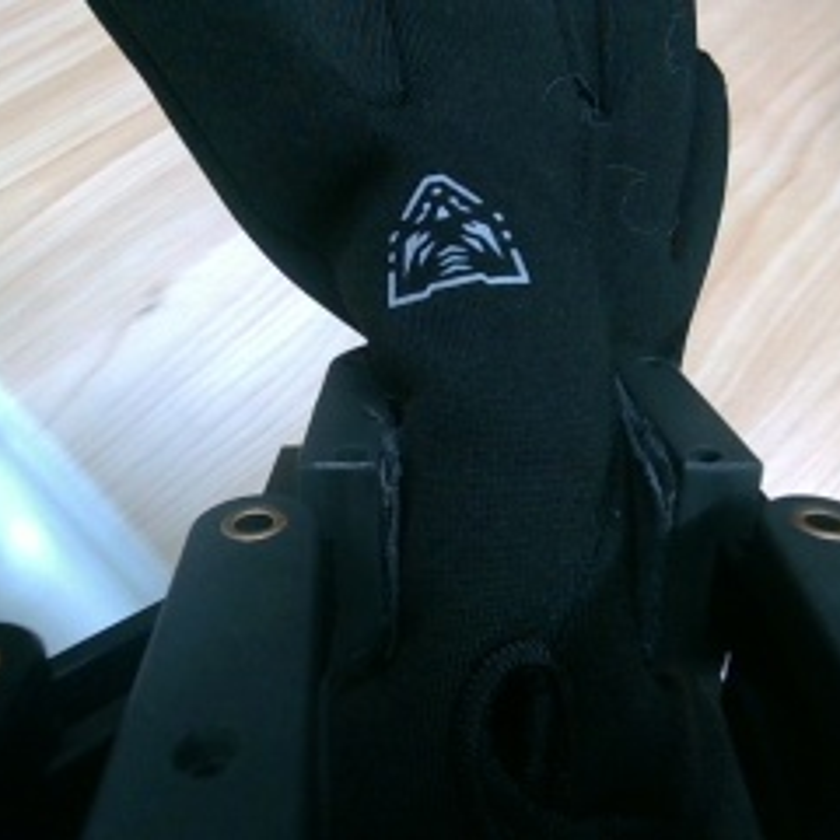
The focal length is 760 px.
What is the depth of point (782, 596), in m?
0.071
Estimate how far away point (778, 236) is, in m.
0.316
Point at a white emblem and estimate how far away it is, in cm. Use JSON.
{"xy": [456, 246], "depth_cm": 10.0}
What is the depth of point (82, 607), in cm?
22.5
